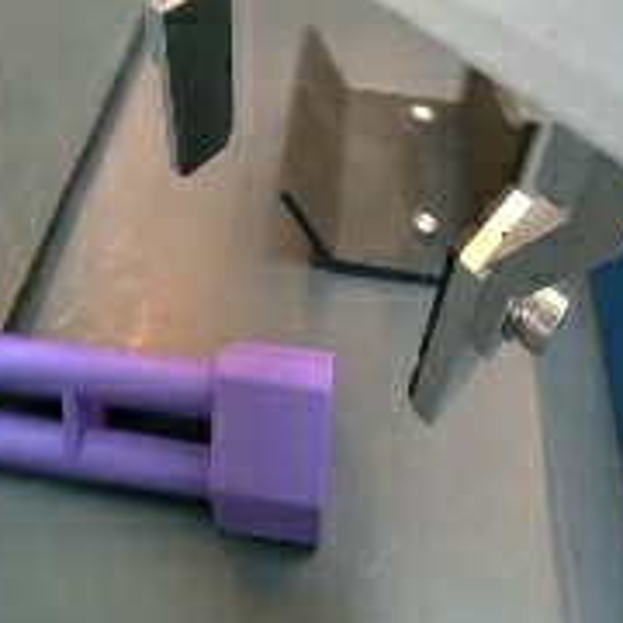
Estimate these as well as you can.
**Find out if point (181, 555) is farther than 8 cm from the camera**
Yes

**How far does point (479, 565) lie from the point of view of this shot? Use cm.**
Around 20.9 cm

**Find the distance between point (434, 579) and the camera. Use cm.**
Around 20.5 cm

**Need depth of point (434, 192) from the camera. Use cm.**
Around 30.9 cm

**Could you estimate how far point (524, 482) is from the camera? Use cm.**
Around 22.9 cm

